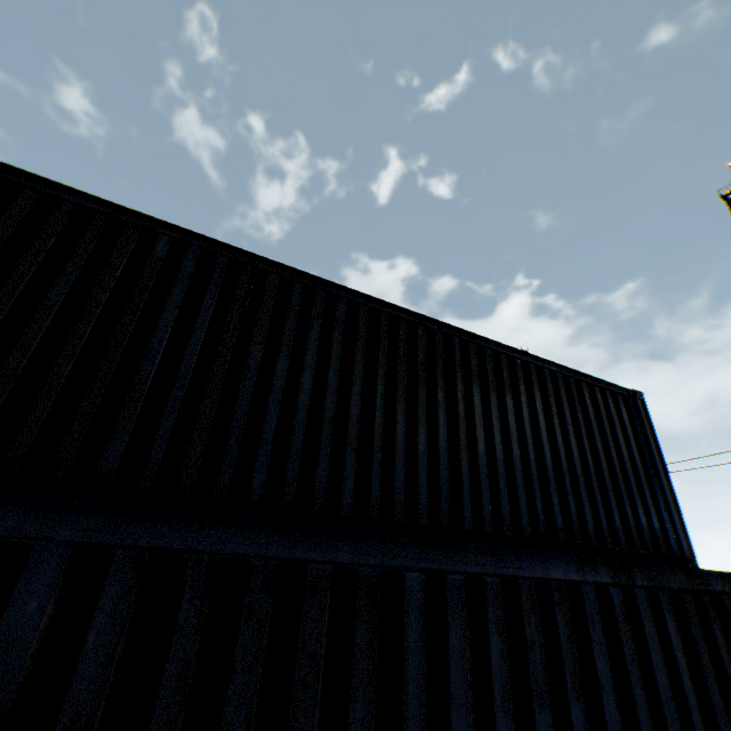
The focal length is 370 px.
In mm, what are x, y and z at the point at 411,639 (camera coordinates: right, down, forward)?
(255, 1507, 2014)

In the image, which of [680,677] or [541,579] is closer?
[541,579]

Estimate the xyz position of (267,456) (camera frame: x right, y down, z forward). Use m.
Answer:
(-0.93, 0.87, 3.50)

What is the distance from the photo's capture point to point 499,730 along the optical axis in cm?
202

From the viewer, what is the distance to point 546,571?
2570 millimetres

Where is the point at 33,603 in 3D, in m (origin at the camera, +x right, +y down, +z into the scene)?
(-1.33, 0.95, 1.46)

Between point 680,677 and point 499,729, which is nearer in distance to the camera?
point 499,729

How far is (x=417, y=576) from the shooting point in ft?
7.12

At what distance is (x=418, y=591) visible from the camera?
2.14 meters

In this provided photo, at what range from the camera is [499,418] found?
5.07m

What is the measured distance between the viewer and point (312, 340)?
425cm

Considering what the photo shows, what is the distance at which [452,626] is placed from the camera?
2.14 m

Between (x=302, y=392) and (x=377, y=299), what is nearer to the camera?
(x=302, y=392)

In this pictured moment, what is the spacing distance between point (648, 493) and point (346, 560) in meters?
5.98

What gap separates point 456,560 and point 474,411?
2796mm

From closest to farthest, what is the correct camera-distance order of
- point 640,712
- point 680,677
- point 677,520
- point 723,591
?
point 640,712
point 680,677
point 723,591
point 677,520

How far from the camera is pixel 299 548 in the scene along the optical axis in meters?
1.95

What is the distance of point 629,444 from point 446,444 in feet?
12.5

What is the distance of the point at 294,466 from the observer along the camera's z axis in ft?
11.7

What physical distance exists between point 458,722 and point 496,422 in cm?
349

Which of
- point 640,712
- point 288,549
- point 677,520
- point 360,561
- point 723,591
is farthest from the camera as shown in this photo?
point 677,520

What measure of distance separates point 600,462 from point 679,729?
353 centimetres

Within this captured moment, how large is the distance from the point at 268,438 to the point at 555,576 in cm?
261
